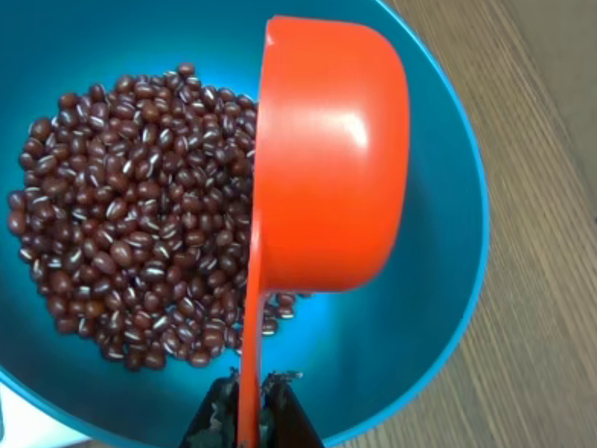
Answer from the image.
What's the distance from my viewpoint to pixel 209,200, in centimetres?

about 18.3 centimetres

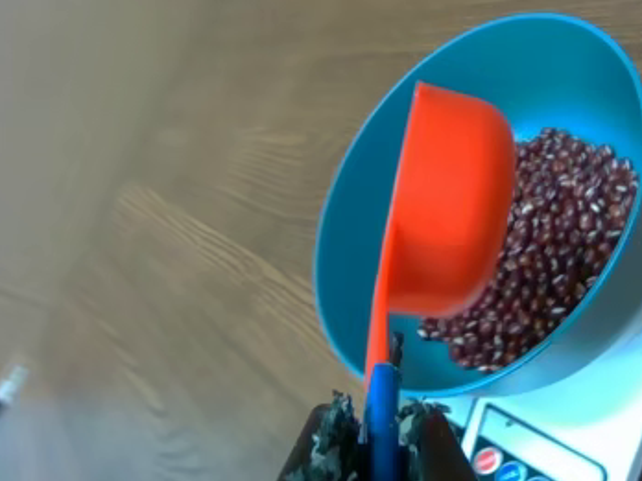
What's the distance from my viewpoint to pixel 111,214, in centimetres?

about 93.3 centimetres

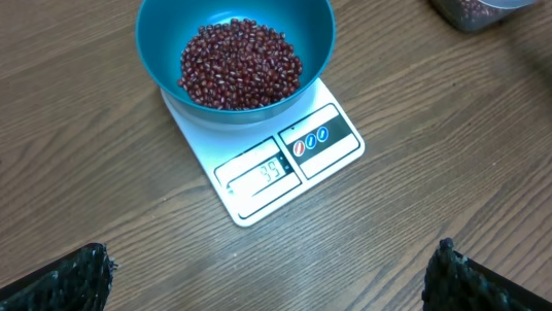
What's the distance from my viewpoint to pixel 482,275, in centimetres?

about 7.7 centimetres

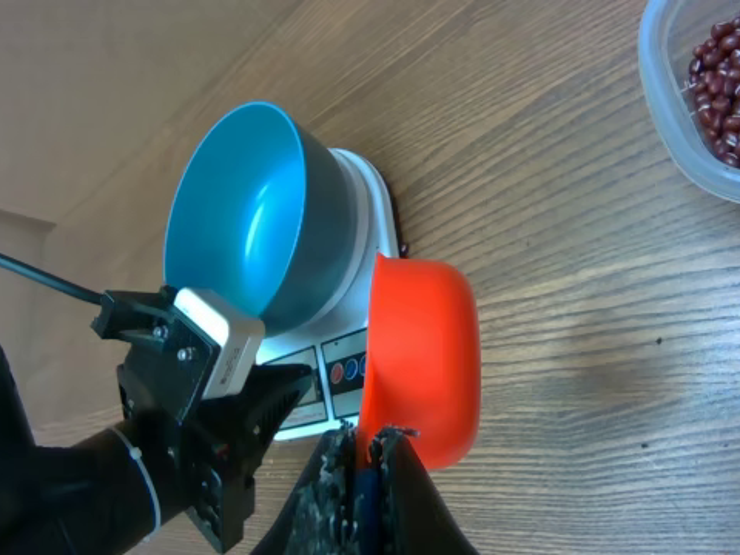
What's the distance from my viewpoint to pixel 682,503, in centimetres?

about 22.6 centimetres

